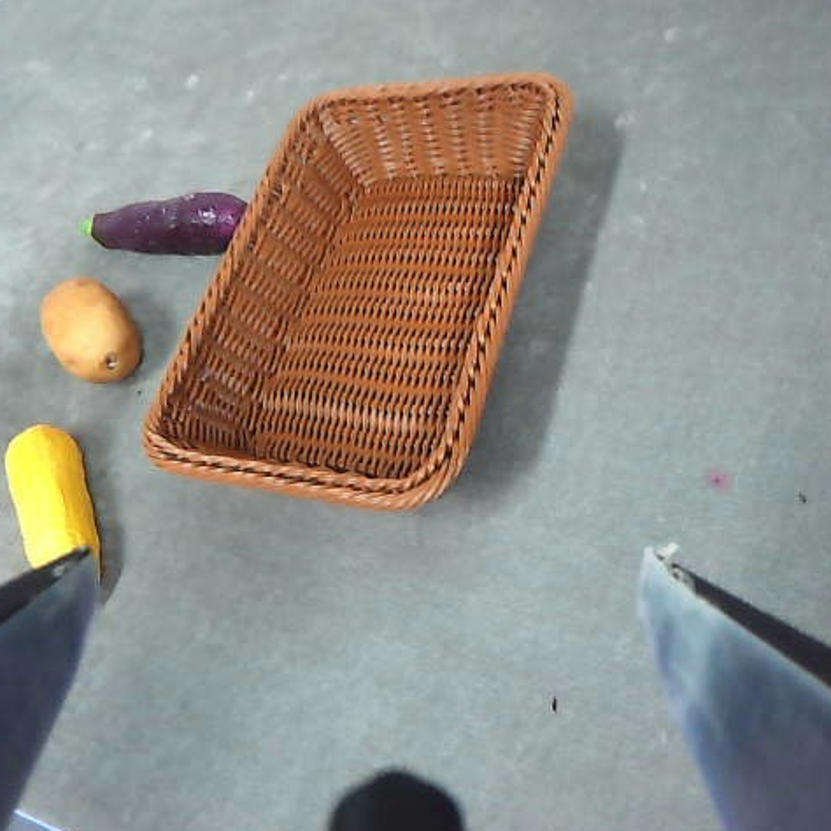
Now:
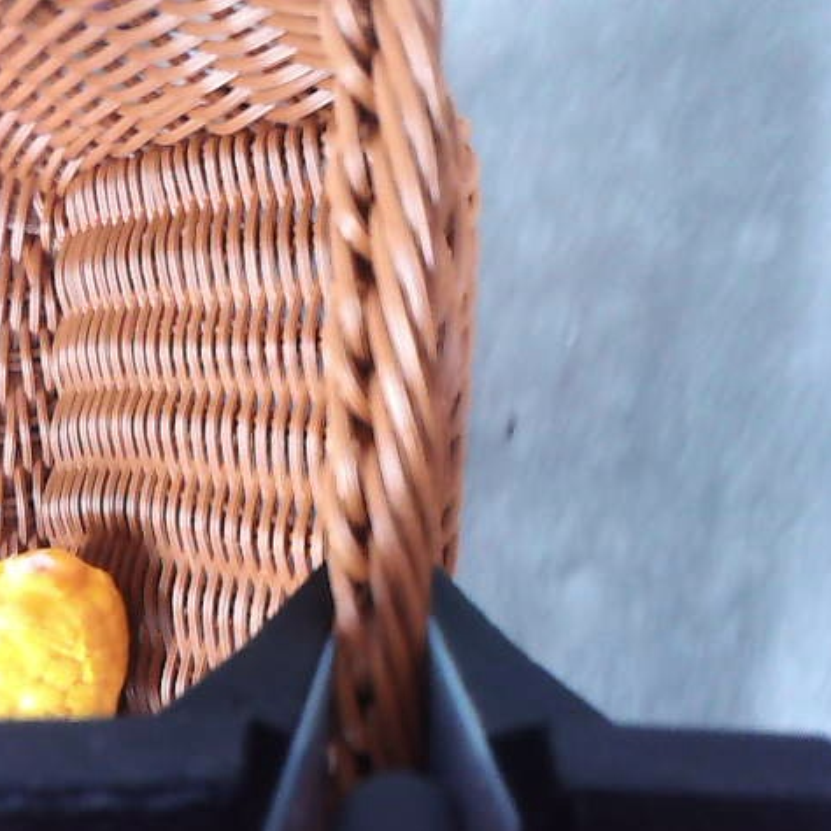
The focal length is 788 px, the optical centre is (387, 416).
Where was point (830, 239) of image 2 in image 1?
[570, 347]
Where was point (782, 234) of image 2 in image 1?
[550, 345]
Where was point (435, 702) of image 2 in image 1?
on the gripper
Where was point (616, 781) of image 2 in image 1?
on the gripper
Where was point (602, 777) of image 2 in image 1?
on the gripper
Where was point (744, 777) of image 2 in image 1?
on the gripper
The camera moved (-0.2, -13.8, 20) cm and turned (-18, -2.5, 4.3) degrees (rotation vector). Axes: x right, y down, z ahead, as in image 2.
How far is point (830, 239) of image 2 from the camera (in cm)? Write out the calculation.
In image 1: (570, 347)
Lens distortion: small
Corrected for the turn = (570, 347) rotated by (18, 2.5, -4.3) degrees = (608, 62)
Parallax in x = 608 - 830 = -222 px
Pixels from centre = 608 - 387 = 221 px
Depth = (focal length × move right - pixels from centre × move ahead) / parallax = (788 × (-0.2) - 221 × 20) / (-222) = (-157.6 - 4420) / (-222) = -4577.6 / (-222) = 20.6 cm
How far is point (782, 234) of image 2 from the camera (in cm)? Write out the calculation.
In image 1: (550, 345)
Lens distortion: small
Corrected for the turn = (550, 345) rotated by (18, 2.5, -4.3) degrees = (586, 62)
Parallax in x = 586 - 782 = -196 px
Pixels from centre = 586 - 387 = 199 px
Depth = (focal length × move right - pixels from centre × move ahead) / parallax = (788 × (-0.2) - 199 × 20) / (-196) = (-157.6 - 3980) / (-196) = -4137.6 / (-196) = 21.1 cm
